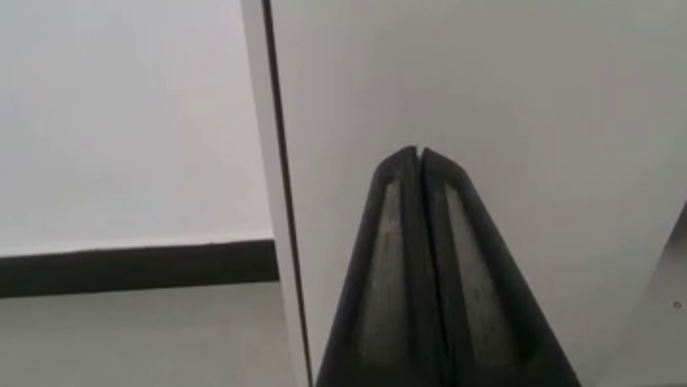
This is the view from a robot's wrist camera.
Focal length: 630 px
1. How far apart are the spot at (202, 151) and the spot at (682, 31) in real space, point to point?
442 mm.
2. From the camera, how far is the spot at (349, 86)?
251 mm.
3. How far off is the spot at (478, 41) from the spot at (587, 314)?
216 mm.
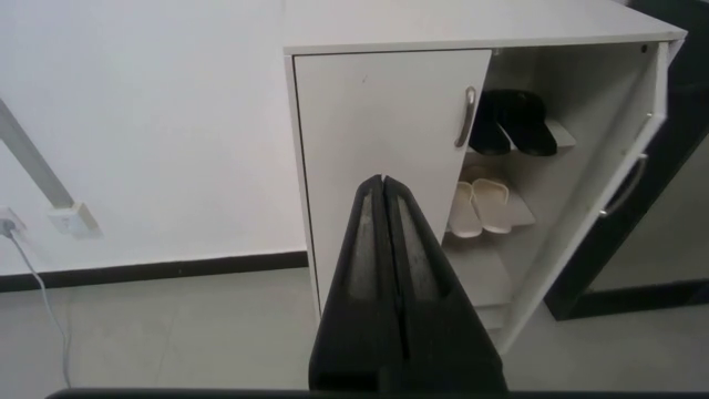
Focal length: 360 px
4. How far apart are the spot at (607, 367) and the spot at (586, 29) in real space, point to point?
795 mm.
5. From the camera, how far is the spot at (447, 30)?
399 mm.
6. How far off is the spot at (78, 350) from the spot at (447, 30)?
1021 mm.
